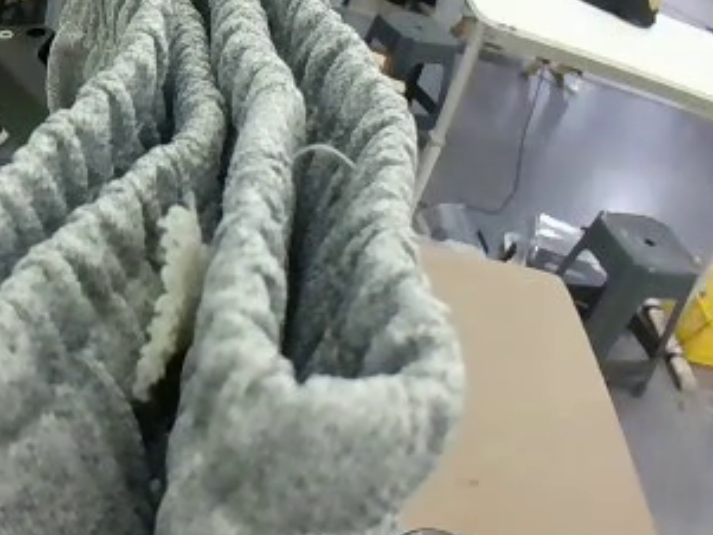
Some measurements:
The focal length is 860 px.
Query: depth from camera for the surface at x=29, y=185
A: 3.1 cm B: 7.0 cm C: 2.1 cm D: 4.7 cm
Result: B
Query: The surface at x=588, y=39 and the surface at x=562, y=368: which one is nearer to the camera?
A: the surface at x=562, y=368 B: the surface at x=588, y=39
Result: A
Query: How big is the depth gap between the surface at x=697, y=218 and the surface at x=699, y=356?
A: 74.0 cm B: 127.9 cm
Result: A
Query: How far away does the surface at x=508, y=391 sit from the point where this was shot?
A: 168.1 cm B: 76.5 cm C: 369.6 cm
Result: B
